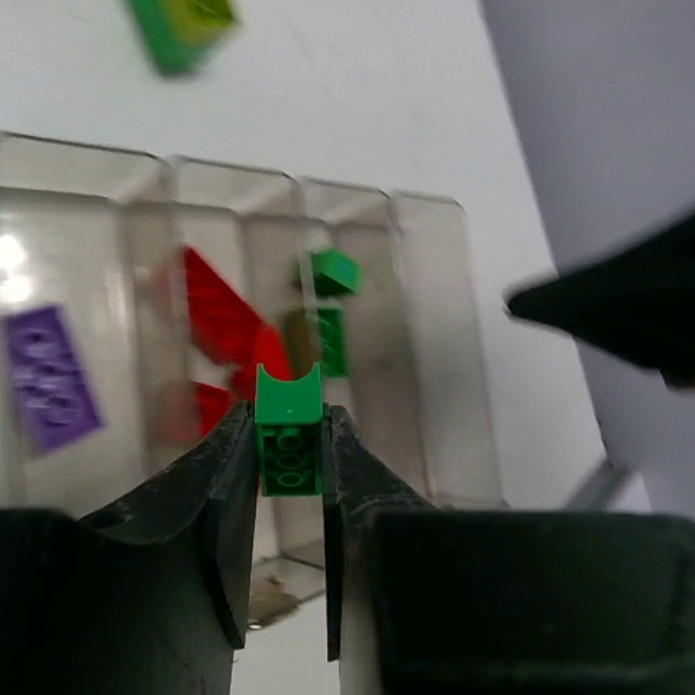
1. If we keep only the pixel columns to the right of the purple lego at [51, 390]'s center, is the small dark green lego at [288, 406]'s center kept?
yes
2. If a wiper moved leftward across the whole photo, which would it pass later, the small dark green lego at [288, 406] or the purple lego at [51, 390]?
the purple lego
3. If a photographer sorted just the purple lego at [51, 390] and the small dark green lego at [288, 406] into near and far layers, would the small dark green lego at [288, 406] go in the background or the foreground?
the foreground
